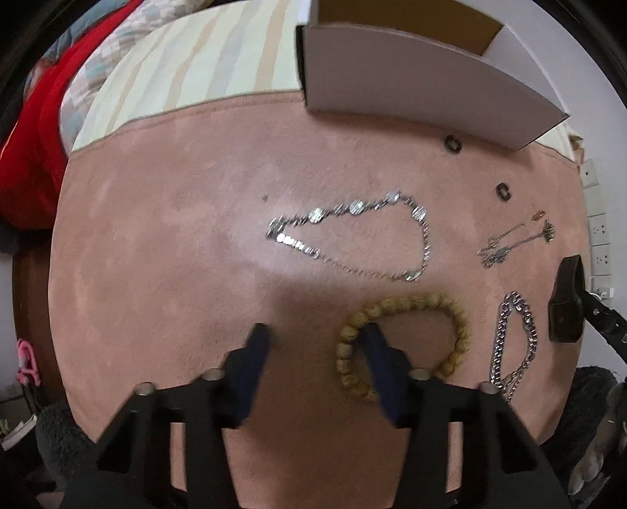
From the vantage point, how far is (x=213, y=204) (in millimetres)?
126

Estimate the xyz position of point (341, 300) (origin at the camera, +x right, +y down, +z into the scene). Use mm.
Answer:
(14, 18, 122)

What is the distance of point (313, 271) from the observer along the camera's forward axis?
0.123 meters

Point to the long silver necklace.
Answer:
(352, 234)

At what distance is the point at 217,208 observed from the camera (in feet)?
0.414

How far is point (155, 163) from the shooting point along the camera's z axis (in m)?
0.129

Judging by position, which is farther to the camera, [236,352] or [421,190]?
[421,190]

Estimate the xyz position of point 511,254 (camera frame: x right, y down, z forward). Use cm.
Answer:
(13.2, -0.7, 12.2)

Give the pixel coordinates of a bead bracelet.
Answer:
(412, 333)

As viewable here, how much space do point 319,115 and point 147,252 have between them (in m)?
0.138

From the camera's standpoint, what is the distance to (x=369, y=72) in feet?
0.300

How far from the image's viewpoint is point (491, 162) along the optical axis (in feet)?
0.415

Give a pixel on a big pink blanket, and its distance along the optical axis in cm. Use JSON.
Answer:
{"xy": [156, 234], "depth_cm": 12.6}

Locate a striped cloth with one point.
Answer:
(188, 66)

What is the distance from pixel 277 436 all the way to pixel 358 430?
4.9cm

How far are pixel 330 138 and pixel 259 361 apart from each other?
12.6 cm

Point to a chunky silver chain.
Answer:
(513, 340)

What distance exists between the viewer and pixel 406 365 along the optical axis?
0.081 metres

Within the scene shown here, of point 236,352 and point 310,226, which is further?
point 310,226

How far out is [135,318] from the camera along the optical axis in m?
0.122

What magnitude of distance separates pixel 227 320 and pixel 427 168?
146 millimetres

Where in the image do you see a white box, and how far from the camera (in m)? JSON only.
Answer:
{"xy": [412, 78], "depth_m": 0.091}
